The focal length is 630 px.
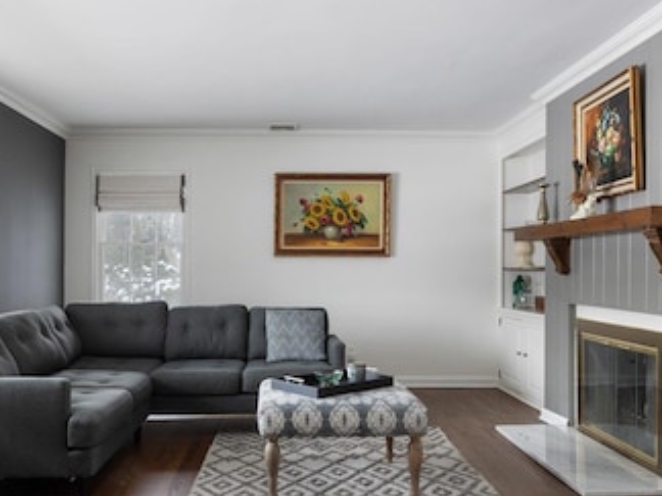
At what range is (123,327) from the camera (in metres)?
4.98

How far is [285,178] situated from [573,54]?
2813 millimetres

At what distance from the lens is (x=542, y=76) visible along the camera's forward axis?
4.49m

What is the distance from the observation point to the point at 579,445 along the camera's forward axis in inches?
154

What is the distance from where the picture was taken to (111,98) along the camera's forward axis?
16.2ft

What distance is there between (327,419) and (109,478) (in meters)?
1.37

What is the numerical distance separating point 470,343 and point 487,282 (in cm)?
61

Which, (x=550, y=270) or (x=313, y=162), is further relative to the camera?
(x=313, y=162)

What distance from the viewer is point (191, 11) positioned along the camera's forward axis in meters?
3.27

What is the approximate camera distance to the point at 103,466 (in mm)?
3327

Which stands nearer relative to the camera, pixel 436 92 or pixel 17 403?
pixel 17 403

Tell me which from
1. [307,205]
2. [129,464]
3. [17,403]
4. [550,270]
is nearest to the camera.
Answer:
[17,403]

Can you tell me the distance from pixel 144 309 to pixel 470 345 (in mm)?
3064

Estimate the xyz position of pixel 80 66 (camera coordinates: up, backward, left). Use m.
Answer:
(1.19, -4.15, 1.65)

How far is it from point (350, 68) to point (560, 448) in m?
2.76

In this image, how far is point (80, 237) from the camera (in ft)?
19.4

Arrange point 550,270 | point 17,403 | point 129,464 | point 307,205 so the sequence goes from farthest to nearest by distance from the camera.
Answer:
point 307,205, point 550,270, point 129,464, point 17,403

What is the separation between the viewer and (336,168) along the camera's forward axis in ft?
19.9

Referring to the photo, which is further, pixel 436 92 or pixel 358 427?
pixel 436 92

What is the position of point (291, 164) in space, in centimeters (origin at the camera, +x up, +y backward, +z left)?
(79, -603, 39)

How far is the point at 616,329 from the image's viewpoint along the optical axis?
12.5 ft

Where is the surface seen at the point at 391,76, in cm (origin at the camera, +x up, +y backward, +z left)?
(117, -441, -41)

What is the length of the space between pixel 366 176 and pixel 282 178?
0.79 meters
